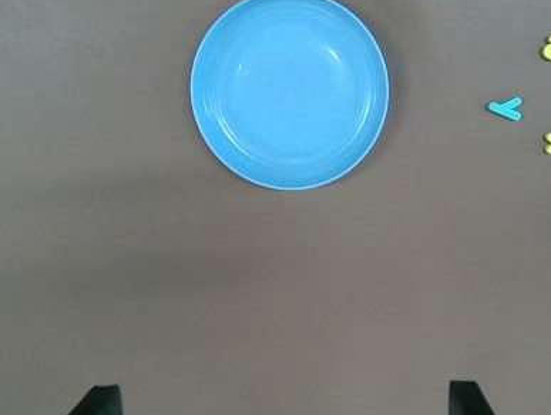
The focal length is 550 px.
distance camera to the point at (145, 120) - 593 mm
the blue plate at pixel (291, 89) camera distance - 563 mm
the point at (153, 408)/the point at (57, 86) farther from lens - the point at (153, 408)
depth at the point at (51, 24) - 577 mm
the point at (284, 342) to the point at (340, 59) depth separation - 97 mm
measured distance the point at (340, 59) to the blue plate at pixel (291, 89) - 59 mm
